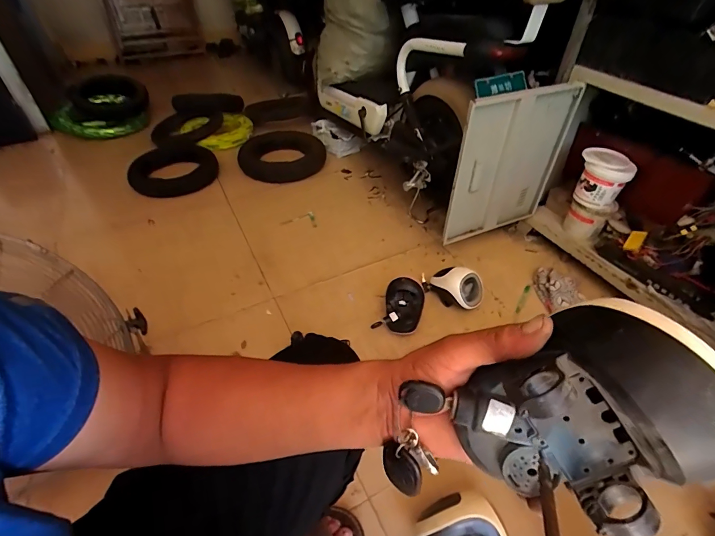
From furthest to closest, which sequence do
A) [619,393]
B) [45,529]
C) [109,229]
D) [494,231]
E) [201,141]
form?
[201,141]
[109,229]
[494,231]
[45,529]
[619,393]

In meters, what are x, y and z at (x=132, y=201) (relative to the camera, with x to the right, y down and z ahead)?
(-0.916, -0.269, 1.517)

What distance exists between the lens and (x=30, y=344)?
0.721 feet

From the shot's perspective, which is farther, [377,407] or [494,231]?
[494,231]

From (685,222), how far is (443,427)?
108.9 centimetres

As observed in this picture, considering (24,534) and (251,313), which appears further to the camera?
(251,313)

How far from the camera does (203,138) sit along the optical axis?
170.2 centimetres

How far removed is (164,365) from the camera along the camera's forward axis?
0.343 m

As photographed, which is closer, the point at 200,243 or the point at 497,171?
the point at 497,171

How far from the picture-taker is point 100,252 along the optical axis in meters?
1.513

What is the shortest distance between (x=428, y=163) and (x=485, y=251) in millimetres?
362

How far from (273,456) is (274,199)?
1277 millimetres

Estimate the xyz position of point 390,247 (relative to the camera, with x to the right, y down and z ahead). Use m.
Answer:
(0.117, -0.072, 1.335)

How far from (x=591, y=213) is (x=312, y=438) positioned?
45.30 inches

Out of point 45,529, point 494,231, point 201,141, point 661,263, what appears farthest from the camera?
point 201,141

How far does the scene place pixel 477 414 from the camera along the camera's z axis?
24.4 cm

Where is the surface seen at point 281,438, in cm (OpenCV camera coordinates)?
(-6.2, 13.9, 30.6)

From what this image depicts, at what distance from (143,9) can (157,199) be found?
1.479 metres

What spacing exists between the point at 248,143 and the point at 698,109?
1.571m

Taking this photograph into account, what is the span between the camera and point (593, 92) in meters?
1.088

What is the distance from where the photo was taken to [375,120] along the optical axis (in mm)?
1408

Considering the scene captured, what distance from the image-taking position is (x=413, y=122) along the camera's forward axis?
132.7 cm

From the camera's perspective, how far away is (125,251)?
146.5 centimetres
